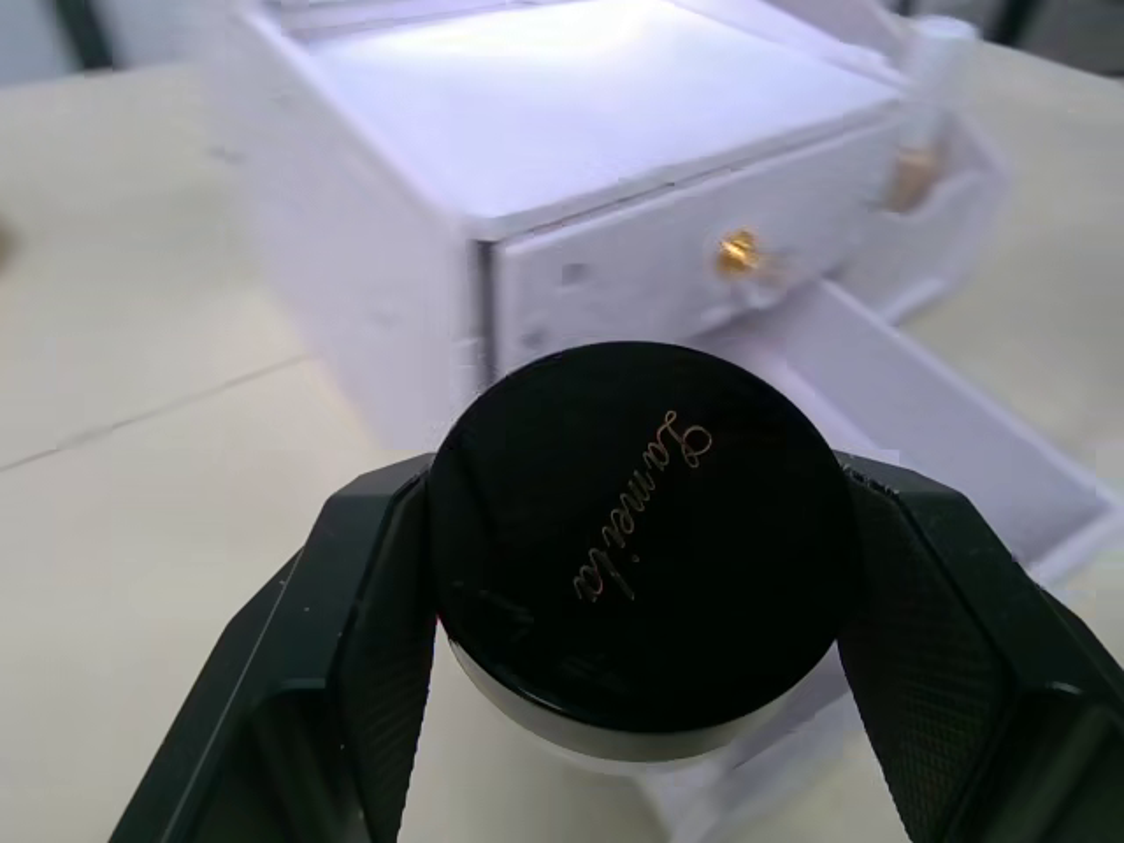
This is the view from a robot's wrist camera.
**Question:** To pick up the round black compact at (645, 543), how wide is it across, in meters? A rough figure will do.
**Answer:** 0.05m wide.

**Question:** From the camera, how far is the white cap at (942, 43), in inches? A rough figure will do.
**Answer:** The depth is 10in.

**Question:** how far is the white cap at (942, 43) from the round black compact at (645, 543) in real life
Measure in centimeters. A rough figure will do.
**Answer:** I get 28cm.

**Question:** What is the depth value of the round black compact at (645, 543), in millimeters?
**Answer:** Roughly 76mm from the viewpoint.

